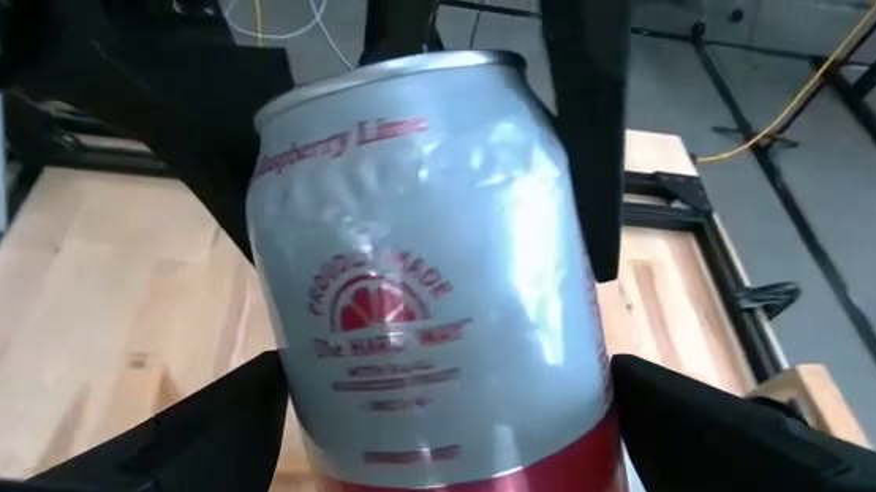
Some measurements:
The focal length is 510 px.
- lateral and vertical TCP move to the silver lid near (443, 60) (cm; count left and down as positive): (0.6, -6.0)
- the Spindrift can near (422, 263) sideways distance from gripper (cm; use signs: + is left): 0.9
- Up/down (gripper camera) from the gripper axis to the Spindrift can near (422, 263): up
